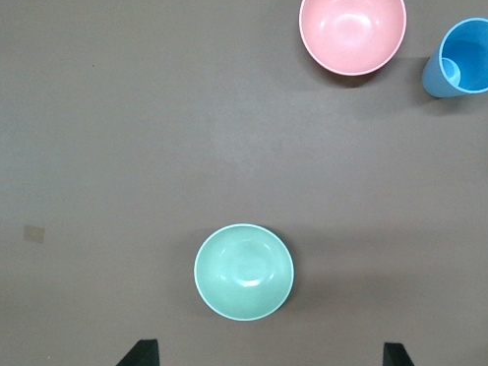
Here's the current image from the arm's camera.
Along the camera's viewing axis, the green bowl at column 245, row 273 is 56.4 cm out.
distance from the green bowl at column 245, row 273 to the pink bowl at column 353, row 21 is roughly 38.6 cm
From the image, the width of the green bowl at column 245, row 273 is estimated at 13.9 cm.
